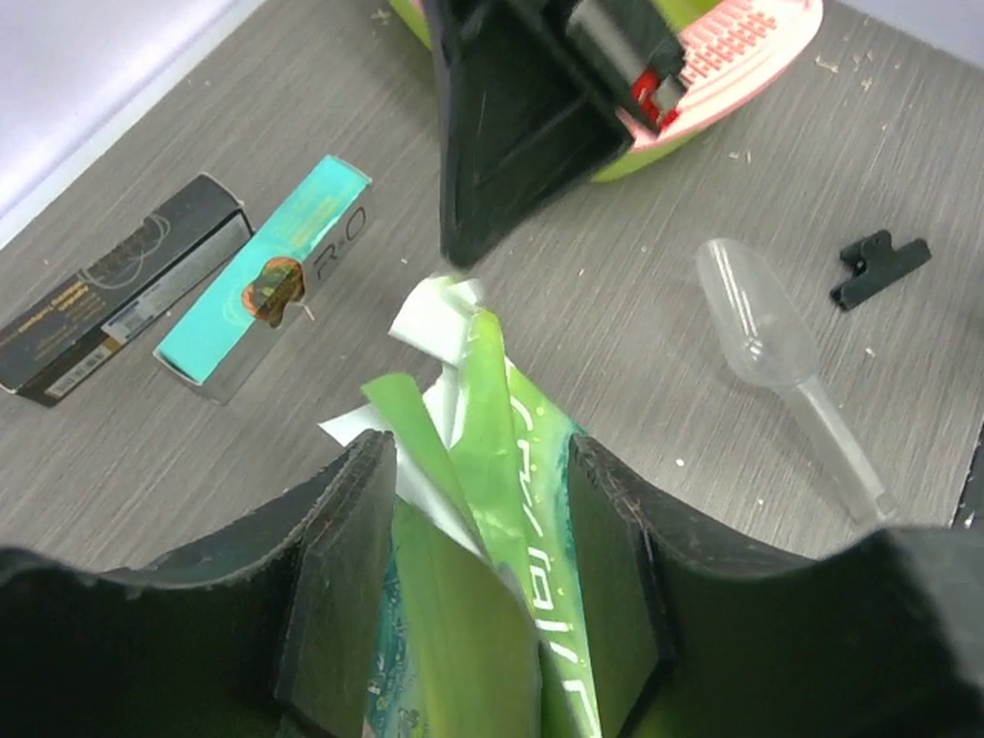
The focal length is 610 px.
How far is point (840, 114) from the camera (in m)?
0.55
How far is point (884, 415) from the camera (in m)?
0.45
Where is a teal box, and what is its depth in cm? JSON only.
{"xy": [231, 329], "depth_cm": 39.0}
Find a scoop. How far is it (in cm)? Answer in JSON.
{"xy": [771, 349], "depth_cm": 44.1}
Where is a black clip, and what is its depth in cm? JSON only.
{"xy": [880, 265], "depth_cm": 48.5}
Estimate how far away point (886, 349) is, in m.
0.47
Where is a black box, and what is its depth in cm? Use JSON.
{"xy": [94, 314], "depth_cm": 38.7}
